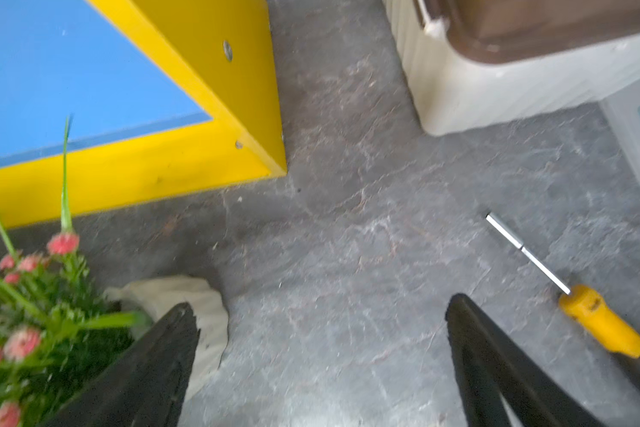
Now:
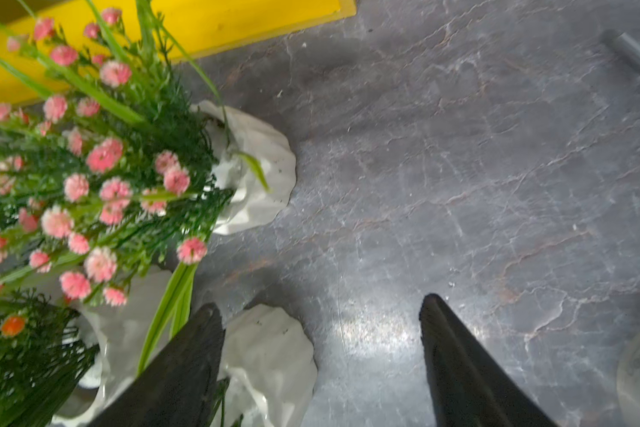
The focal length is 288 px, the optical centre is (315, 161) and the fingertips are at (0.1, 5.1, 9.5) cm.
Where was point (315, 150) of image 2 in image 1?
[248, 307]
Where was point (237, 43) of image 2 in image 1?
[176, 194]
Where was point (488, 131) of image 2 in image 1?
[401, 290]
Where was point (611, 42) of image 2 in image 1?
[485, 214]
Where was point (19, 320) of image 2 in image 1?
out of view
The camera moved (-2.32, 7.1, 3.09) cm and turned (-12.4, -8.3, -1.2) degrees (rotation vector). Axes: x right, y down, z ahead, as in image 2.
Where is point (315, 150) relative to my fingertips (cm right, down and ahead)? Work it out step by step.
In image 1: (248, 307)
Lens distortion: small, but non-square pixels can throw off triangulation
Depth by eye ~ 25.6 cm
Right of the camera = (x - centre x) * depth / focal length = (315 - 315) * 25.6 / 288 = 0.0 cm
Down from the camera = (y - centre y) * depth / focal length = (150 - 161) * 25.6 / 288 = -1.0 cm
From the fingertips = (right, down, depth) - fingertips = (0.0, -1.0, 25.6) - (0.1, 5.1, 9.5) = (-0.1, -6.1, 16.1) cm
If I closed now, would that point be between the fingertips? no
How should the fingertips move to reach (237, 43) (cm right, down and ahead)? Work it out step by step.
In image 1: (176, 194)
Lens distortion: small, but non-square pixels can throw off triangulation
Depth by eye ~ 28.0 cm
Right of the camera ~ -7.5 cm
Down from the camera ~ -10.7 cm
From the fingertips = (right, down, depth) - fingertips = (-7.5, -10.7, 28.0) - (0.1, 5.1, 9.5) = (-7.6, -15.8, 18.5) cm
If I closed now, would that point be between the fingertips? no
